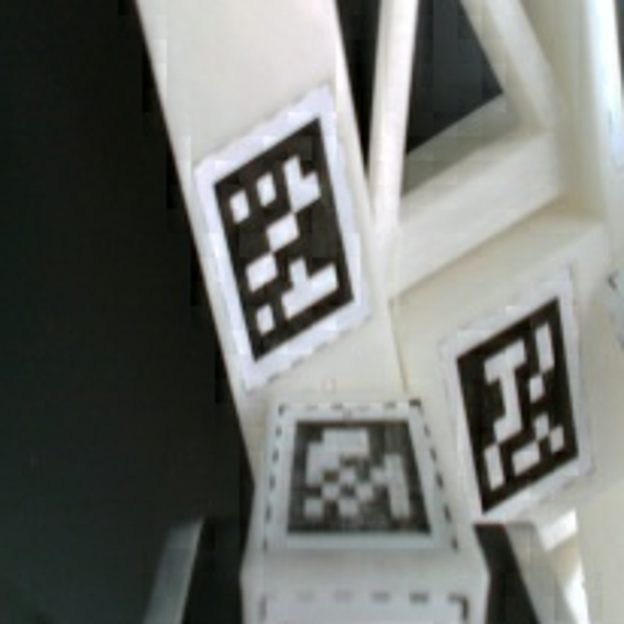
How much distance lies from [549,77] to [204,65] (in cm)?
6.3

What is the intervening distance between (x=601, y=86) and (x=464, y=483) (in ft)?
0.152

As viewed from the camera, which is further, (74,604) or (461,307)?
(74,604)

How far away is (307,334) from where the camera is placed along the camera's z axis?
0.087m

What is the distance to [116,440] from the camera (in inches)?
7.80

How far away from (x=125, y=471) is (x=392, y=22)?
161 mm

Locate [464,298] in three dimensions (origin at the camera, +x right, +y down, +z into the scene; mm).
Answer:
(29, -1, 89)

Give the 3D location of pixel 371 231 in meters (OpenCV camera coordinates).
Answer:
(0.010, -0.008, 0.084)

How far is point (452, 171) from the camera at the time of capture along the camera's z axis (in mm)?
97

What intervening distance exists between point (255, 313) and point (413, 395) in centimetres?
3.1

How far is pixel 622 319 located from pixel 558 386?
0.013m

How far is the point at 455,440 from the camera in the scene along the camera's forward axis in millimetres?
91

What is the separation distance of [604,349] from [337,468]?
2.16 inches

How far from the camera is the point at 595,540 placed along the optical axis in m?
0.118

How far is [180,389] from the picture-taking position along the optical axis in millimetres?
195

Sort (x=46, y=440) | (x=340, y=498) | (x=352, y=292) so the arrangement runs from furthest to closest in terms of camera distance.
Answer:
(x=46, y=440)
(x=352, y=292)
(x=340, y=498)

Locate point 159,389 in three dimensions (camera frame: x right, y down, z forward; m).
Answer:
(-0.062, 0.018, 0.195)

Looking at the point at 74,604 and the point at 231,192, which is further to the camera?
the point at 74,604

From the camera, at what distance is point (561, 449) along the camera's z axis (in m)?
0.092

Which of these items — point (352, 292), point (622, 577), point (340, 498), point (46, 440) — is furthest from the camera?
point (46, 440)

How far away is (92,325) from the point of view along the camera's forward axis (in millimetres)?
187

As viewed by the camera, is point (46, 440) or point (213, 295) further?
point (46, 440)

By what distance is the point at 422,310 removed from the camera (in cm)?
9.1
